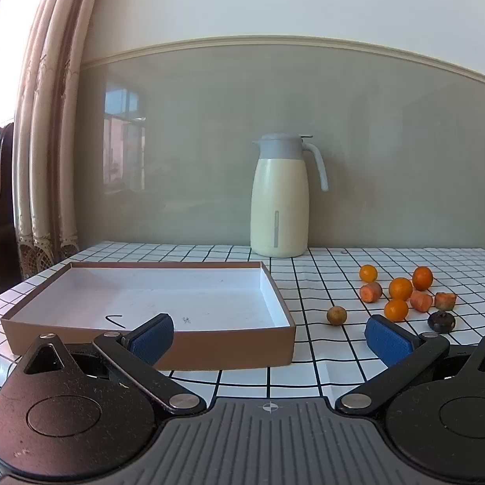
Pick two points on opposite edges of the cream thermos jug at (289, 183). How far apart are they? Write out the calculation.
Physical size ≈ 26.9 cm
Edges: (286, 257), (292, 134)
Size in pixels = √((292 - 286)² + (257 - 134)²) = 123 px
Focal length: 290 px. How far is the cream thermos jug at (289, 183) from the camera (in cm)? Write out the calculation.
Depth = focal length × physical size / size in pixels = 290 × 26.9 / 123 = 63.4 cm
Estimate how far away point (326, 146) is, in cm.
71.0
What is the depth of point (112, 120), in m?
0.69
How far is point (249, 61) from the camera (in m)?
0.66
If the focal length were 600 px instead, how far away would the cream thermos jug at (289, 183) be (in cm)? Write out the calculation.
Depth = focal length × physical size / size in pixels = 600 × 26.9 / 123 = 131.2 cm
